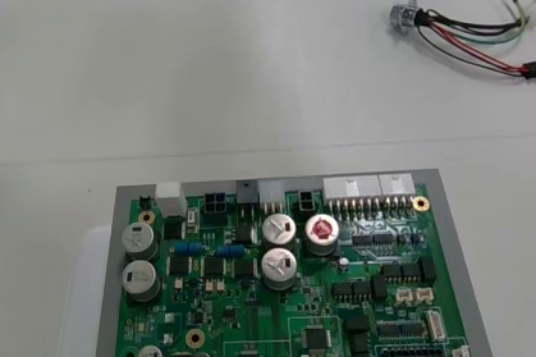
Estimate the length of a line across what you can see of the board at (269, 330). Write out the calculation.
Actual span: about 17.2 cm
Edge pixels: (117, 334), (462, 327)
Apparent span = sqrt((462 - 117)^2 + (334 - 327)^2) = 345 px
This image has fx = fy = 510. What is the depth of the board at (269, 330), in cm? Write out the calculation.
Depth = focal length * actual span / apparent span = 510 * 17.2 / 345 = 25.4 cm
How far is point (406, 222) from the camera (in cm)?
27.7
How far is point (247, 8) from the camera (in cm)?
62.1
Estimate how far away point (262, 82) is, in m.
0.54
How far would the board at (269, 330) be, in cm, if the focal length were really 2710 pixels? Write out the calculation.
Depth = focal length * actual span / apparent span = 2710 * 17.2 / 345 = 135.1 cm
